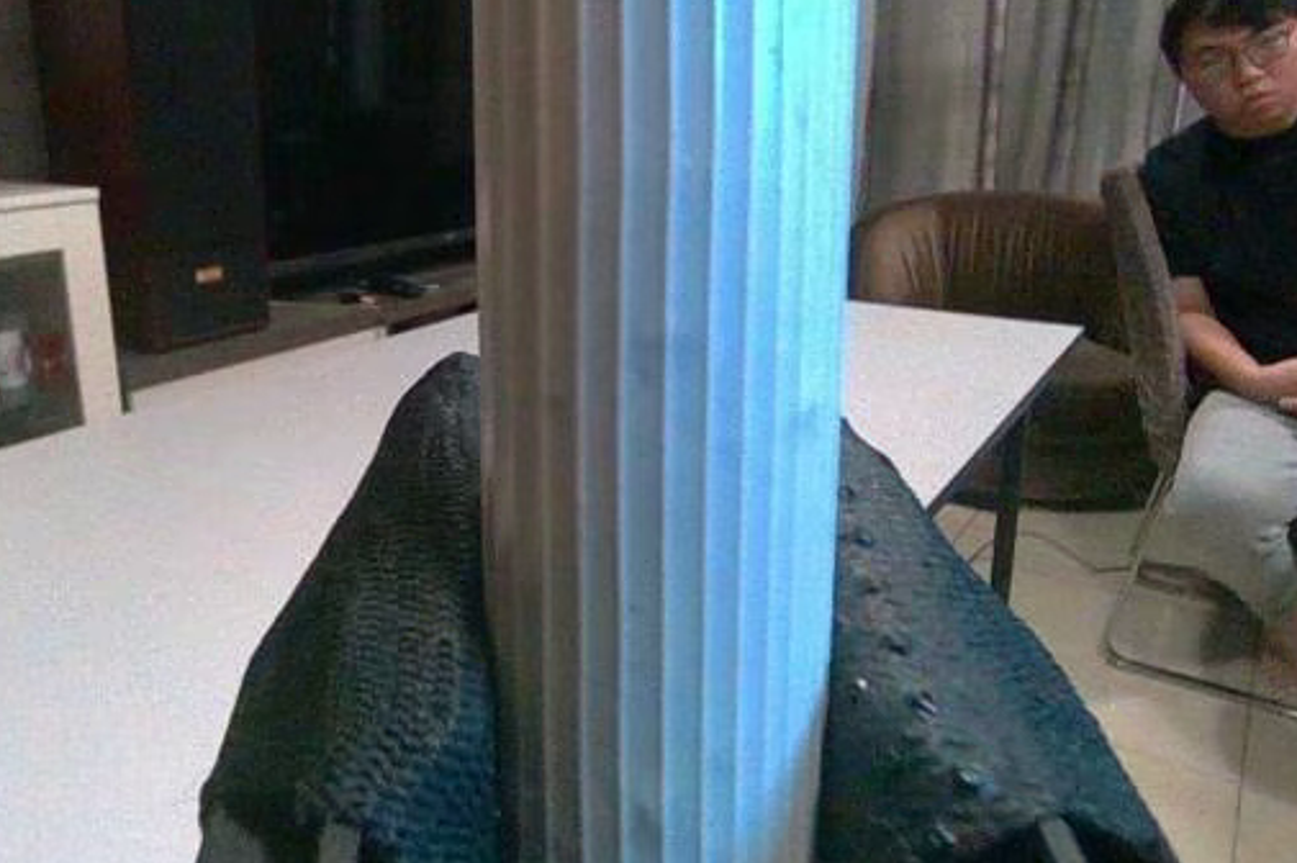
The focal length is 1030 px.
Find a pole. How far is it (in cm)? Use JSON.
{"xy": [671, 335], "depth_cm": 5.8}
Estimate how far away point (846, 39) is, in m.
0.06
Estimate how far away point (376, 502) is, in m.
0.07
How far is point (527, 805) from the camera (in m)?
0.06
